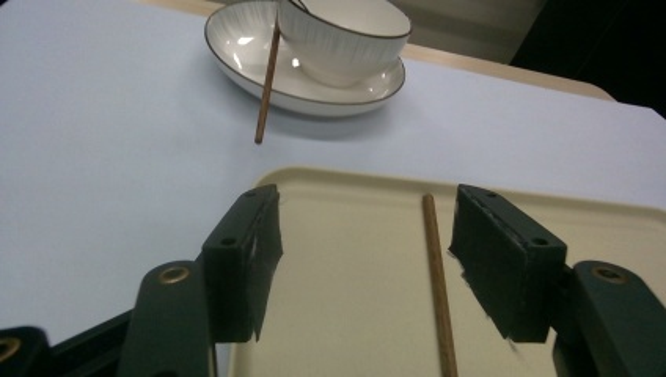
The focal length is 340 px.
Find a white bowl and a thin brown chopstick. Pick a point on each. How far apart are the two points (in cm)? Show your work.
White bowl: pixel (346, 35), depth ≈ 25.0 cm
Thin brown chopstick: pixel (437, 281), depth ≈ 20.2 cm
Difference in the image plane ≈ 17.6 cm
Depth difference = 25.0 − 20.2 = 4.8 cm
Distance = √(difference in the image plane² + depth difference²) = √(17.6² + 4.8²) = 18.2 cm
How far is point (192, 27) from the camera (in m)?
0.339
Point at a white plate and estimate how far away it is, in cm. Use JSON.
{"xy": [239, 25], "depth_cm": 32.9}
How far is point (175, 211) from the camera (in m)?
0.194
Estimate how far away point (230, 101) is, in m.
0.274
